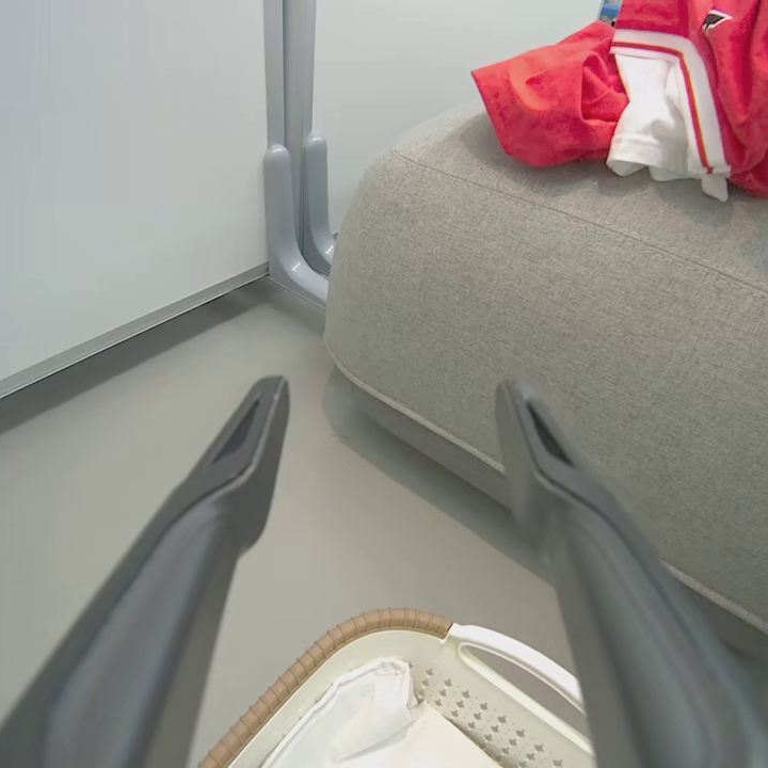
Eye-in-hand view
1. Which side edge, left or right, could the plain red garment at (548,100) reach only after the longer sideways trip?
left
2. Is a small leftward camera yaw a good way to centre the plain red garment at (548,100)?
no
